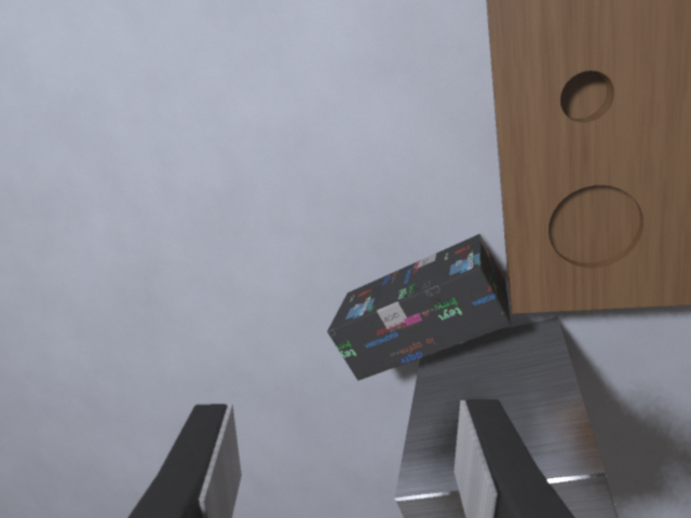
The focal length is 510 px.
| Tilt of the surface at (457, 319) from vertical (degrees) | 90 |
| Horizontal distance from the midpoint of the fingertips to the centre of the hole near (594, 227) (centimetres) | 8.2 |
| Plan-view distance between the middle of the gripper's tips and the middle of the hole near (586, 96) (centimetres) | 9.5 |
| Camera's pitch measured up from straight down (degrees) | 26 |
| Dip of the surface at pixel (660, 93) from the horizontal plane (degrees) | 0 |
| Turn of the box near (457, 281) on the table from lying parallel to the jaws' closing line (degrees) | 30 |
